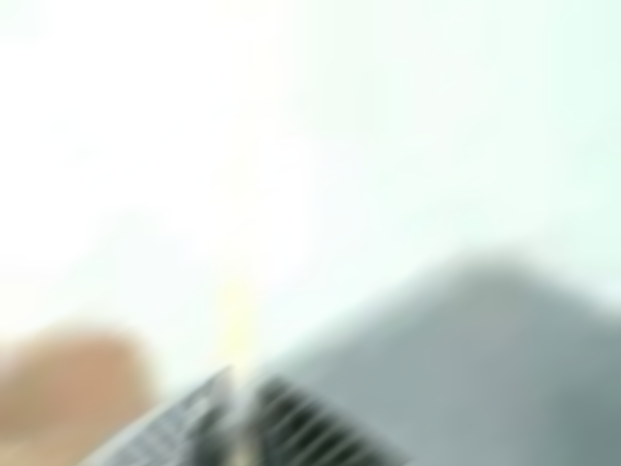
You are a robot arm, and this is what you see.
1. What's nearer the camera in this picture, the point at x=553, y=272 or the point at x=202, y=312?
point at x=202, y=312
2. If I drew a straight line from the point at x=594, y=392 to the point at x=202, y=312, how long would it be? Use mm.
351
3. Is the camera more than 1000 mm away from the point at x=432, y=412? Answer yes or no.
No
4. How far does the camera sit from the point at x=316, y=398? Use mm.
596
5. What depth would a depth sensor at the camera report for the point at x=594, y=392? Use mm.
600
